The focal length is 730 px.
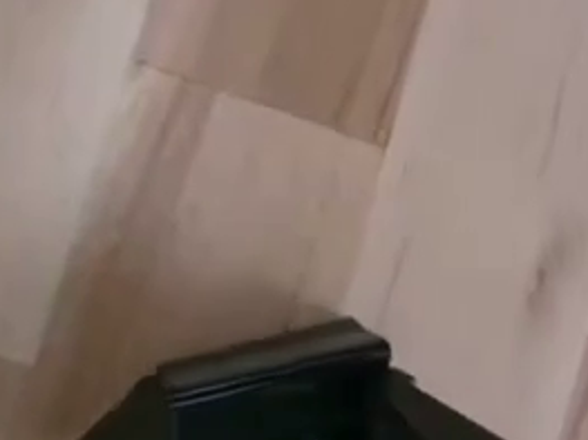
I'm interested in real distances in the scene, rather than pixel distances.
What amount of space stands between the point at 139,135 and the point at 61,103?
0.013 meters

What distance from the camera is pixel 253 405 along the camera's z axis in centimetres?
10.2

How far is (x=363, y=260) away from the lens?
0.385 feet

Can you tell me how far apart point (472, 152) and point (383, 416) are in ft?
0.167

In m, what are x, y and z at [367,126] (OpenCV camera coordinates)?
(0.011, -0.015, 0.120)

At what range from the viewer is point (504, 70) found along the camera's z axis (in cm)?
12.7

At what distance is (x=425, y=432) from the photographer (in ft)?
0.273

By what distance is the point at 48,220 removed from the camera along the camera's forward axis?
10.5 centimetres

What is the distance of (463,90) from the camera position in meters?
0.125

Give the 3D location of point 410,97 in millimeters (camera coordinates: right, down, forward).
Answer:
(18, -20, 122)

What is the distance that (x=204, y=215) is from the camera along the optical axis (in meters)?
0.111

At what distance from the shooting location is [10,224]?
4.06 inches

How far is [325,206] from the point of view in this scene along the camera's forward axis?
0.382 feet

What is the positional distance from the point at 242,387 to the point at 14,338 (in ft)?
0.113

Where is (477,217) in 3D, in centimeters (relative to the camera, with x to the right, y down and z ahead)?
(2.9, 0.0, 12.3)

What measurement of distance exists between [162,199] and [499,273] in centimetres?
5.7

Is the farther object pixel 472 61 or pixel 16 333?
pixel 472 61

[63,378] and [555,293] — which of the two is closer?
[63,378]

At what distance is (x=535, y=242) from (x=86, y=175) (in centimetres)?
7.4

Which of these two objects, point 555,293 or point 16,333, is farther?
point 555,293
